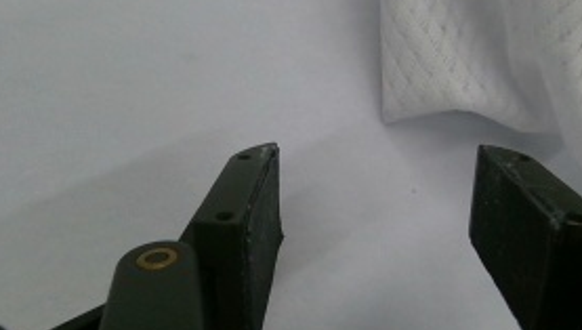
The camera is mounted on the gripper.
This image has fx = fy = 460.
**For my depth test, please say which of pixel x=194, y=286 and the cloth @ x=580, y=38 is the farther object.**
The cloth @ x=580, y=38.

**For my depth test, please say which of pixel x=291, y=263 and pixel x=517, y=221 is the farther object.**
Pixel x=291, y=263.

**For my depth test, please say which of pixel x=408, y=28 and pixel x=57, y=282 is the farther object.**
Pixel x=408, y=28.

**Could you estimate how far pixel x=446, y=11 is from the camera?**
About 0.135 m.

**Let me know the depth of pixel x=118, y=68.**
About 0.135 m.

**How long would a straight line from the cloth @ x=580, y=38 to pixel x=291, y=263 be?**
About 0.098 m.

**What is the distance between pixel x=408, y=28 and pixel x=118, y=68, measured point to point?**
About 0.085 m.

